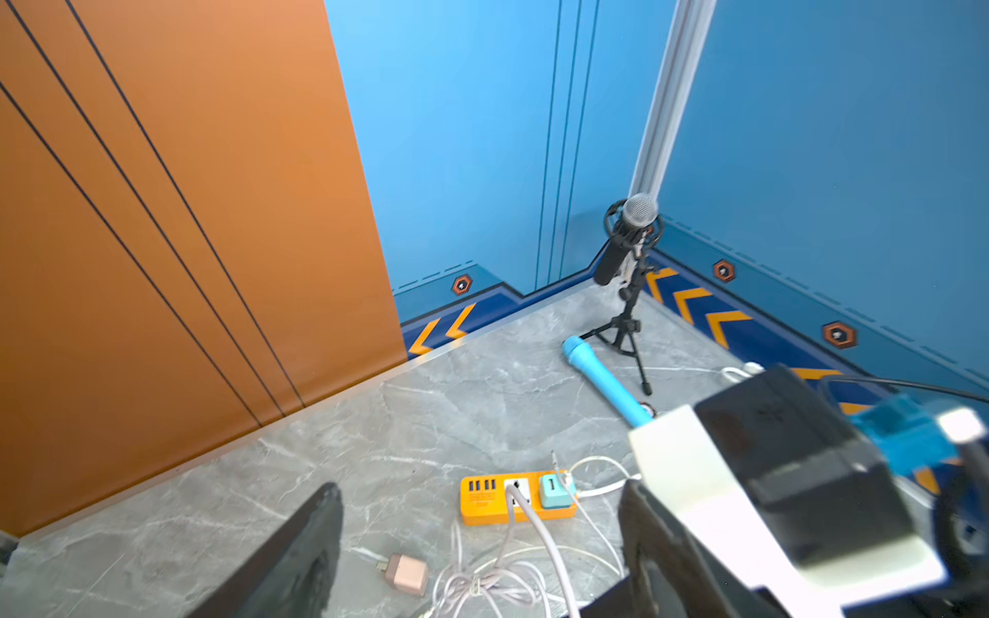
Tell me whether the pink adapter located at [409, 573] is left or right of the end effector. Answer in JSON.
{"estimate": "left"}
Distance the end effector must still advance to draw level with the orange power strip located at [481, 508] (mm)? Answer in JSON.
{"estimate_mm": 236}
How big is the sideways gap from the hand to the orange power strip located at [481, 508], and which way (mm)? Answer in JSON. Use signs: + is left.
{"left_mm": 3}
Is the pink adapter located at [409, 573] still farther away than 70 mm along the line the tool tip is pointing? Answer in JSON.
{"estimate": true}
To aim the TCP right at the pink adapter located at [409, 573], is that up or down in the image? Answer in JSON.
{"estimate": "down"}
